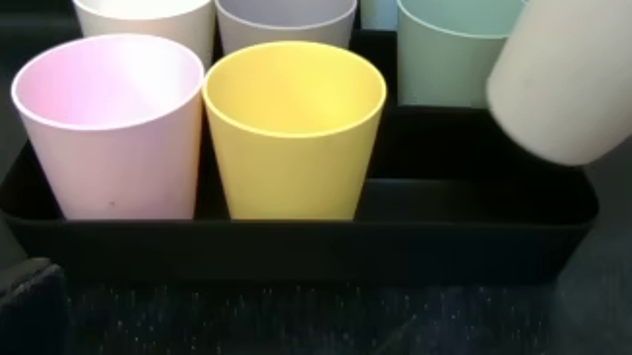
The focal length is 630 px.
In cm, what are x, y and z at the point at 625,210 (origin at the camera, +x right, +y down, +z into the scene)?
(16.9, 1.8, 34.1)

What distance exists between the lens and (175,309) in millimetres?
277

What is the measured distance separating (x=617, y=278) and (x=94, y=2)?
30.5cm

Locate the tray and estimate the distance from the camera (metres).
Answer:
(307, 243), 0.268 metres

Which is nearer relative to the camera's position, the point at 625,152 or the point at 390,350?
the point at 390,350

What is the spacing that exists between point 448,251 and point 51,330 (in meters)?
0.198

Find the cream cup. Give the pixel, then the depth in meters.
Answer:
(609, 39), 0.199 meters

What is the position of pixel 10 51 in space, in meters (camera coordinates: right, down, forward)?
(-0.219, -0.091, 0.451)

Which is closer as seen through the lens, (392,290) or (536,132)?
(536,132)

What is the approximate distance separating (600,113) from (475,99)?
0.399 ft

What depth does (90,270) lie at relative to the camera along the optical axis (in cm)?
27.8

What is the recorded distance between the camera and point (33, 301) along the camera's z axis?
0.098 m

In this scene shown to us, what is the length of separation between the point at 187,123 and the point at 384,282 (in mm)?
115

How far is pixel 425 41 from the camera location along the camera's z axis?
0.325 meters

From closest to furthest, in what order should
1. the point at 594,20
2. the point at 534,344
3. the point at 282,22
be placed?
the point at 594,20 → the point at 534,344 → the point at 282,22

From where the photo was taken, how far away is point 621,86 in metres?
0.209

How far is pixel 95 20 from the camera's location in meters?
0.310

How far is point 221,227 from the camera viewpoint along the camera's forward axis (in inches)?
10.25

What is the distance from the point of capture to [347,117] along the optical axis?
28.3 centimetres
